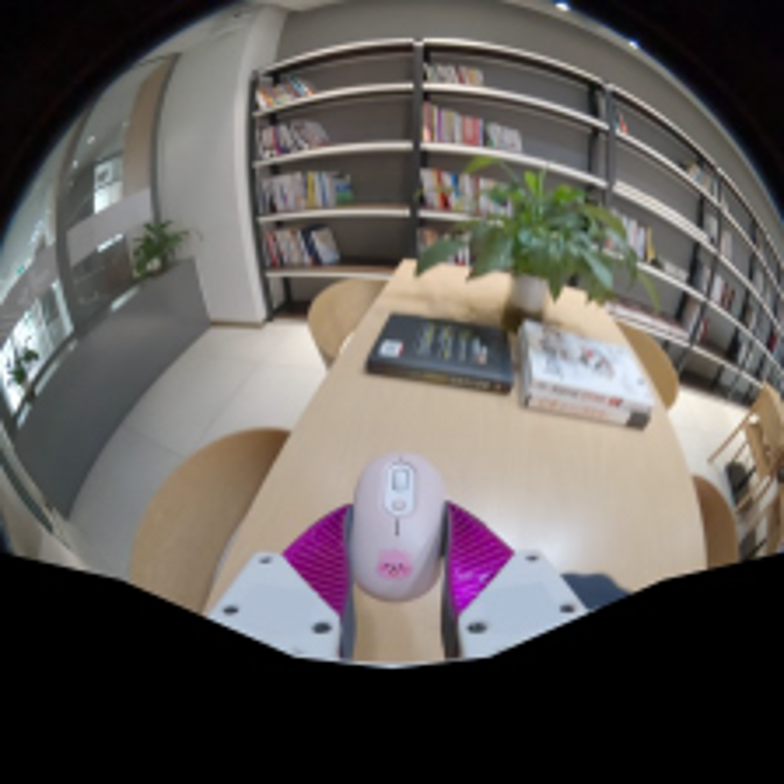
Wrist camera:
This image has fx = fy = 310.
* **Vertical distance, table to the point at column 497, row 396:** 0.0 cm
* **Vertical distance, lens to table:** 33.1 cm
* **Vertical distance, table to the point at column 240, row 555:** 0.0 cm
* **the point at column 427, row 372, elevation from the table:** 2.3 cm
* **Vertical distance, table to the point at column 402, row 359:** 3.2 cm
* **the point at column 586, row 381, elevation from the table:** 5.2 cm
